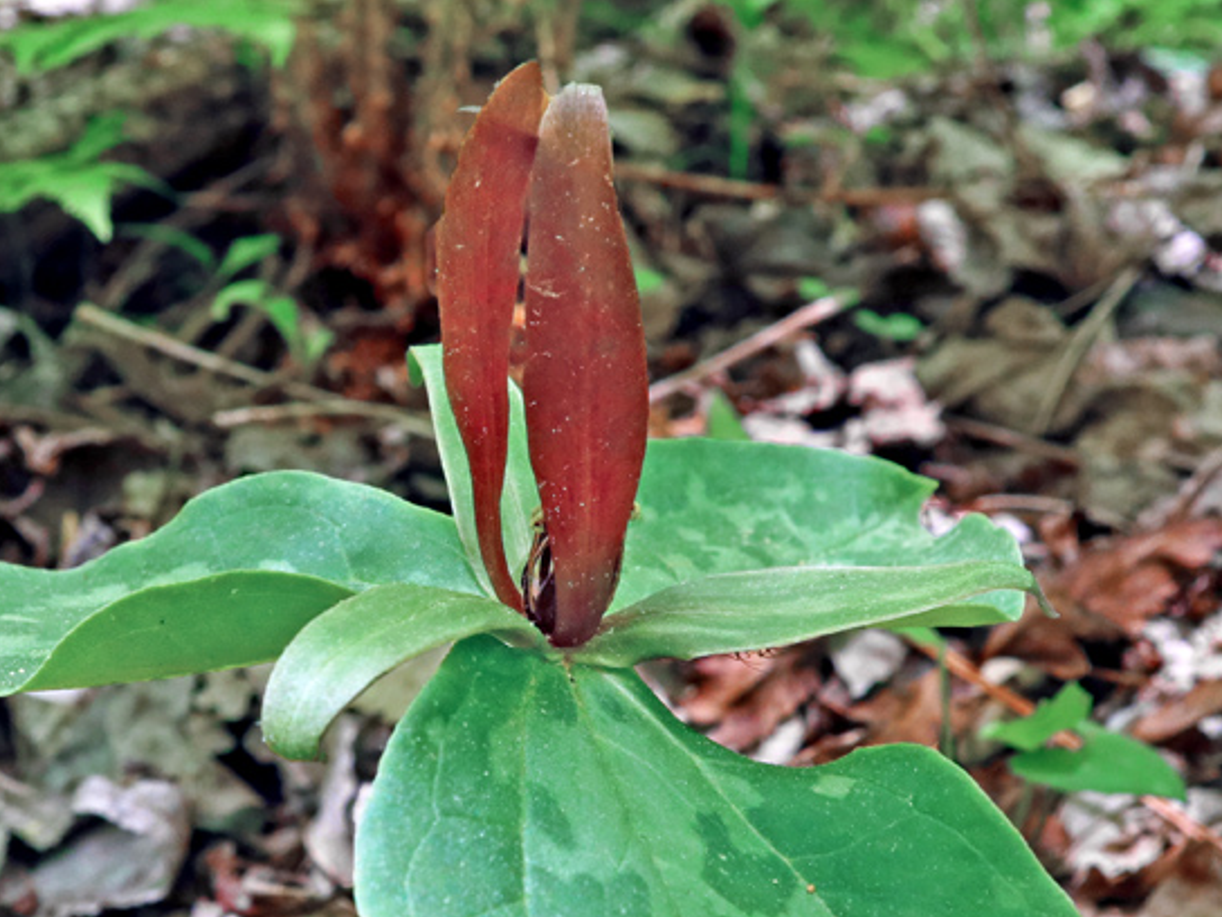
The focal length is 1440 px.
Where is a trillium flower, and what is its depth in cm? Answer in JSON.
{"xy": [558, 342], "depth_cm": 13.3}
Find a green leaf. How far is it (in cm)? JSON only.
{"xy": [787, 607], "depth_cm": 13.5}
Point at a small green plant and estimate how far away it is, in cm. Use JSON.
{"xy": [108, 30], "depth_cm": 33.6}
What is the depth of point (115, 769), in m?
0.245
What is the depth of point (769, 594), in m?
0.137
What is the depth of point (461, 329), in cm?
13.4
